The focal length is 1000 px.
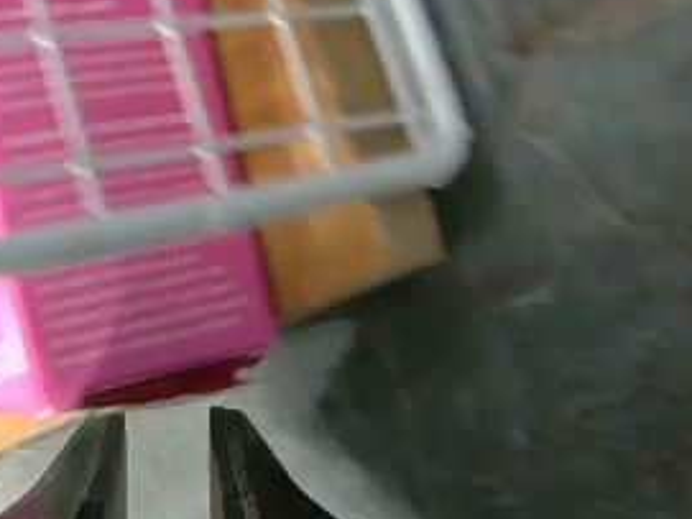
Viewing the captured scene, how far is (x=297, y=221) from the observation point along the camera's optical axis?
116mm

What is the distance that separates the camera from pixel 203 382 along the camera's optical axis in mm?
115

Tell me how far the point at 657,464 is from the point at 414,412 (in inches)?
1.33

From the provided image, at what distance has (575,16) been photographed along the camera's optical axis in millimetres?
101

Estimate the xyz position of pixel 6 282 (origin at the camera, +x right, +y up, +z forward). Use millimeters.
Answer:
(-35, -2, 99)

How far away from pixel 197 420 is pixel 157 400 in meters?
0.061

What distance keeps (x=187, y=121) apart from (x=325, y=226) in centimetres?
1.9

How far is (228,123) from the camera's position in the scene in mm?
114

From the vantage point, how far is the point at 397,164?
4.19 inches

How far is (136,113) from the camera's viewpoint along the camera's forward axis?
0.104 m

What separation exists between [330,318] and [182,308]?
3.5 cm

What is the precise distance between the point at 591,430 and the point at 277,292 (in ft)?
0.124

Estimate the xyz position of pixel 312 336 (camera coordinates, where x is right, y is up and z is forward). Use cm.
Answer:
(-0.5, -1.1, 14.3)

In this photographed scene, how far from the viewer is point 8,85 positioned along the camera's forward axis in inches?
3.99

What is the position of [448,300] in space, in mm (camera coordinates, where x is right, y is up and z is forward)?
(12, -5, 122)

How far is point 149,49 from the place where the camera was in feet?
0.348

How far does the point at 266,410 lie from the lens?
6.14 inches
